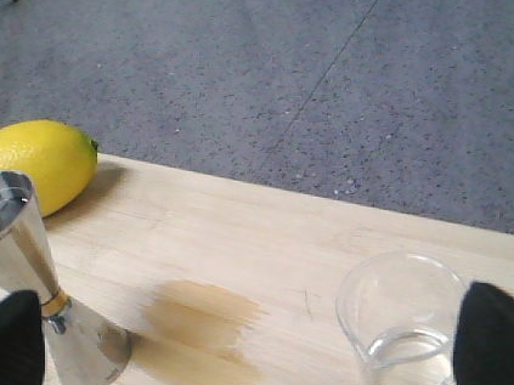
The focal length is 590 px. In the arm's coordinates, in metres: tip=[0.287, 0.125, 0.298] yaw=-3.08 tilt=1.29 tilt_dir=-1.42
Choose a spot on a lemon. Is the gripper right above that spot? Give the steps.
Lemon: pixel (49, 149)
Spot straight below the gripper: below the image
Gap right in the image ≈ -0.163 m
Gap up in the image ≈ 0.240 m
Image right, in the arm's axes = (cos(yaw), sin(yaw)) = (cos(-3.08), sin(-3.08)) = (-0.998, -0.062)
Image up, in the arm's axes = (-sin(yaw), cos(yaw)) = (0.062, -0.998)
Move = gap right × image right + gap up × image up = -0.163 × (-0.998, -0.062) + 0.240 × (0.062, -0.998) = (0.178, -0.229) m
New position = tip + move = (0.287, 0.125) + (0.178, -0.229) = (0.465, -0.104) m
Length of the move = √(0.178² + (-0.229)²) = 0.290 m
Lined up (within 0.02 m)? 0.290 ≥ 0.02, so no
